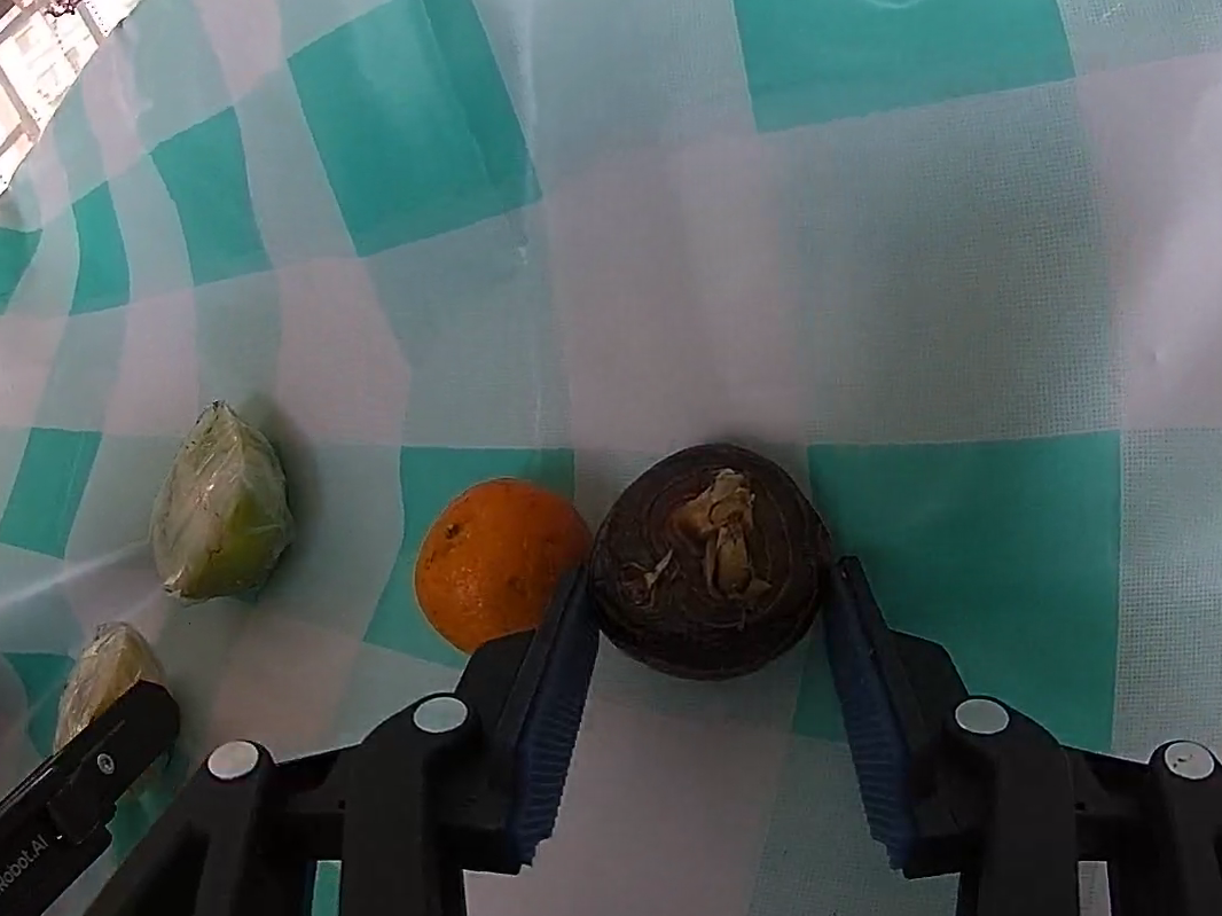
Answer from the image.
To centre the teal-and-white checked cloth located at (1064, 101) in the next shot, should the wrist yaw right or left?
right
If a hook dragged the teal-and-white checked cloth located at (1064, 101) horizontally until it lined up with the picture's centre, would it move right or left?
left
